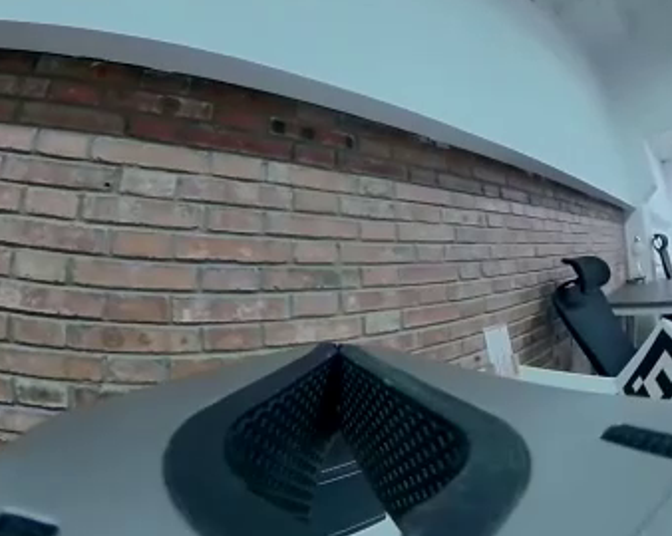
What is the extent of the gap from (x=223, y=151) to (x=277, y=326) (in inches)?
15.78

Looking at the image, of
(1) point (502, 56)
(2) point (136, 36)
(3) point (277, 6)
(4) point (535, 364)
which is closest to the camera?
(2) point (136, 36)

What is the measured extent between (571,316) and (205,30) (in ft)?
5.036

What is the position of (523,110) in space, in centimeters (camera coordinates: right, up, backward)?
(81.7, 64.5, -102.7)

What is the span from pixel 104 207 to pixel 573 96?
2.507 metres

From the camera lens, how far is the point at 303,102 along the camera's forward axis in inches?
27.09

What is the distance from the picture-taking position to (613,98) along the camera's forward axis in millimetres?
2282

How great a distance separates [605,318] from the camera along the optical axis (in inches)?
45.53

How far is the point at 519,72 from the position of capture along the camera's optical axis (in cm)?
106.6

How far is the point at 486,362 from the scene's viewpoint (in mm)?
1011

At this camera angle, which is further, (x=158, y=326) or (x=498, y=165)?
(x=498, y=165)

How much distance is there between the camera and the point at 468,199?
993 mm

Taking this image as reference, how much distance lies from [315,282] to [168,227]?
34.1 cm

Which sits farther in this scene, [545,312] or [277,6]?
[545,312]

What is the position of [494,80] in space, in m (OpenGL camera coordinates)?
(0.629, 0.712, -0.928)

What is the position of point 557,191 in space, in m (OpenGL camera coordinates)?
(1.263, 0.380, -1.420)

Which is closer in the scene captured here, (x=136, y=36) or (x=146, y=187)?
(x=136, y=36)

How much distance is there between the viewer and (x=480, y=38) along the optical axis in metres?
0.916

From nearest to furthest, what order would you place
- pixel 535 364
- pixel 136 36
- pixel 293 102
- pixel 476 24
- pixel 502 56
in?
1. pixel 136 36
2. pixel 293 102
3. pixel 476 24
4. pixel 502 56
5. pixel 535 364

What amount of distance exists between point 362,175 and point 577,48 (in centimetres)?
300.9

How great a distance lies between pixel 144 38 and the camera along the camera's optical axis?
39.0 centimetres

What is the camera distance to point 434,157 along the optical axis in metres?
0.916

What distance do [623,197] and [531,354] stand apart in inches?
77.83
